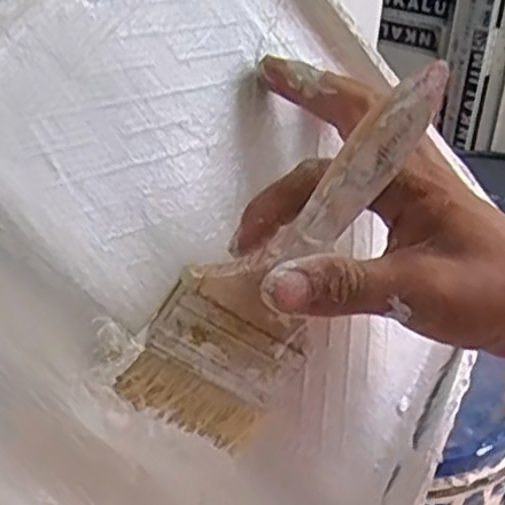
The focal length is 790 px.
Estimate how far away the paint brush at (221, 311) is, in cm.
30.7
